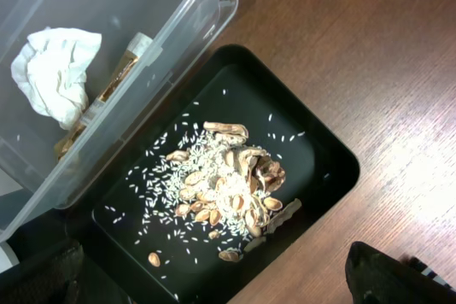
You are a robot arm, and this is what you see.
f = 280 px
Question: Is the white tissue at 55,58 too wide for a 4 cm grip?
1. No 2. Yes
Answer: 2.

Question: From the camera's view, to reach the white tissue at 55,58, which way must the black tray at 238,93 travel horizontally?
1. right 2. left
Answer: 2.

